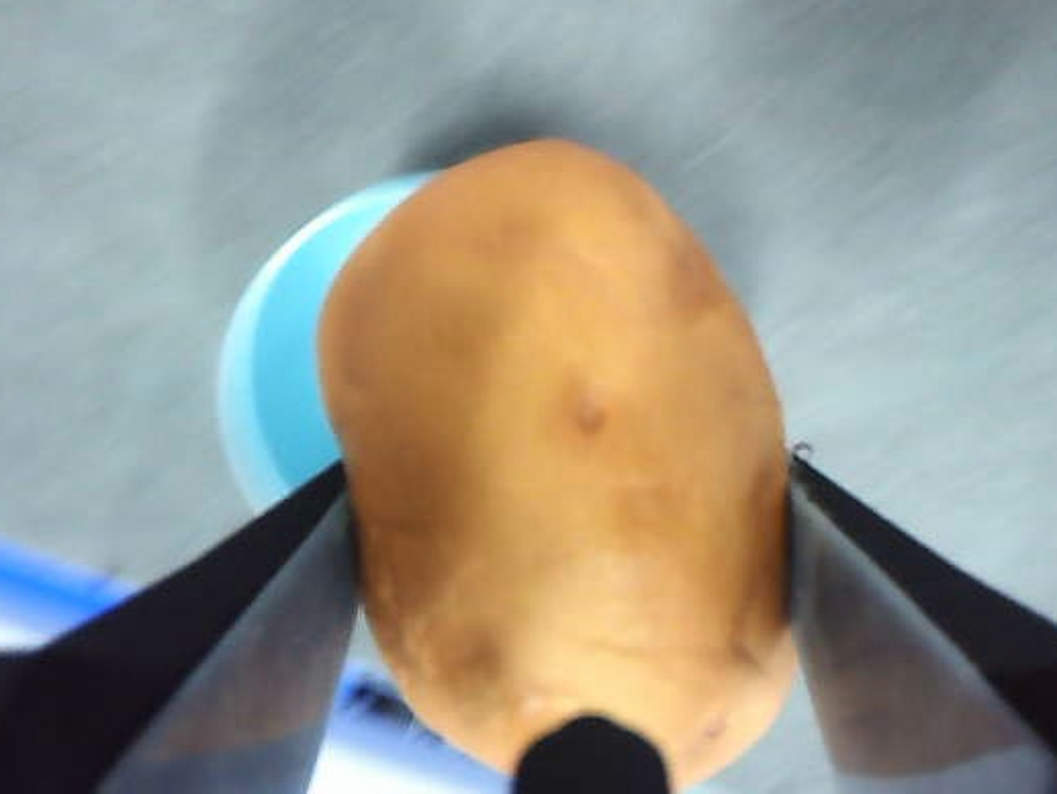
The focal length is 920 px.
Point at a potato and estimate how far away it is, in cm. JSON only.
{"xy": [555, 406], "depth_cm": 9.9}
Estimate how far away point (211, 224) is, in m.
0.29
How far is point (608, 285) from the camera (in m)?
0.10
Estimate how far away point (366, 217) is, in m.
0.24
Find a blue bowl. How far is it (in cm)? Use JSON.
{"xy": [279, 440], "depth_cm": 25.4}
